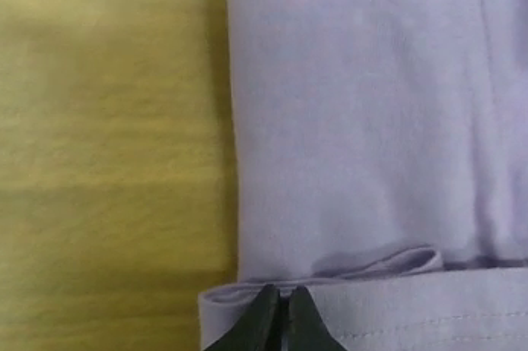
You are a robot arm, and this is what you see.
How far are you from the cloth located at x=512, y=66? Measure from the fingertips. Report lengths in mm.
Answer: 89 millimetres
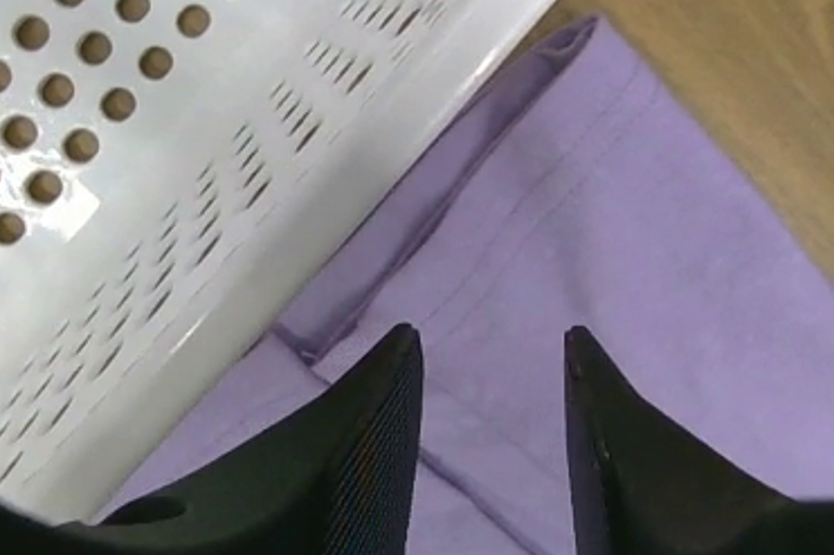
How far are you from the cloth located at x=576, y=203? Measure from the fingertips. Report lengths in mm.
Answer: 72 millimetres
